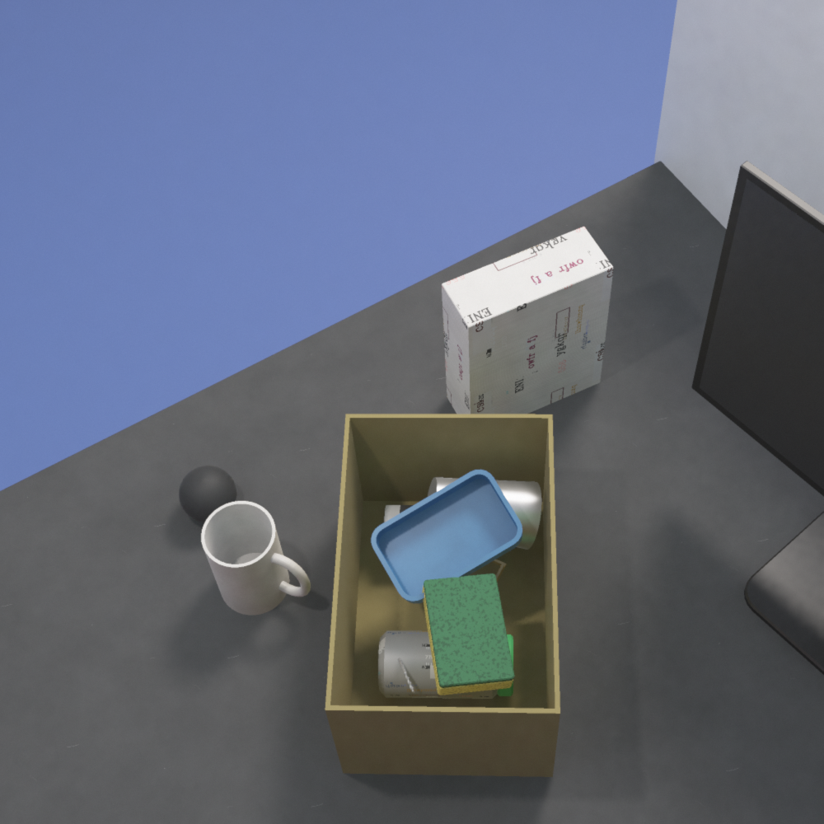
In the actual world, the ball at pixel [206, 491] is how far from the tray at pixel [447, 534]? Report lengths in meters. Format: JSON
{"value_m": 0.3}
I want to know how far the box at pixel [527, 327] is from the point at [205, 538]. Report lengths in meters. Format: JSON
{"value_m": 0.4}
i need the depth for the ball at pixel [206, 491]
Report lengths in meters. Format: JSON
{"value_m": 1.4}
